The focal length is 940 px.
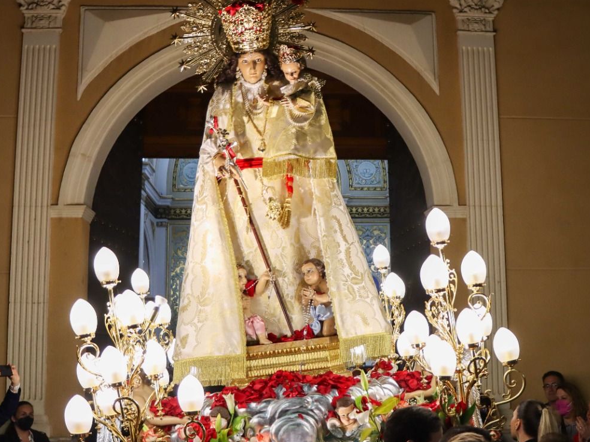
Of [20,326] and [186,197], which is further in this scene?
[186,197]

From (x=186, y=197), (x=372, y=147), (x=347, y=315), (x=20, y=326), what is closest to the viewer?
(x=347, y=315)

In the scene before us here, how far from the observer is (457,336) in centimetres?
451

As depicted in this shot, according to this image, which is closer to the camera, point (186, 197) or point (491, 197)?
point (491, 197)

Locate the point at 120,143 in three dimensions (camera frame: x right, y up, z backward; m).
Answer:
(-1.73, 0.77, -9.40)

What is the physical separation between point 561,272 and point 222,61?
4353 mm

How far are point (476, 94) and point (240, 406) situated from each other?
16.1ft

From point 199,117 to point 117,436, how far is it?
7.76 meters

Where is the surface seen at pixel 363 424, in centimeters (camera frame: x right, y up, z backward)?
(32, -97, -447)

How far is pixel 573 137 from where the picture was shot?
8.71 m

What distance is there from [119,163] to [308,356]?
4.70m

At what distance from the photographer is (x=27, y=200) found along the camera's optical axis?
27.3 ft

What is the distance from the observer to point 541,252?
847 centimetres

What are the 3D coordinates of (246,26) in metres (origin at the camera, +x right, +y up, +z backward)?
(-0.27, 1.08, -5.23)

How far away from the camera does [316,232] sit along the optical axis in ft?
18.0

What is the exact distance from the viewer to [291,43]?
542cm

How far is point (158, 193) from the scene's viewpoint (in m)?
15.5

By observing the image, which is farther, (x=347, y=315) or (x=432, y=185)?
(x=432, y=185)

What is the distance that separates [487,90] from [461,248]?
1508mm

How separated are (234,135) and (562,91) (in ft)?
14.6

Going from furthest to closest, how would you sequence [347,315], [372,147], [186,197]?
1. [186,197]
2. [372,147]
3. [347,315]

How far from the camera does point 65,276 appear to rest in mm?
8227

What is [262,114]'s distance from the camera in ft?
17.8
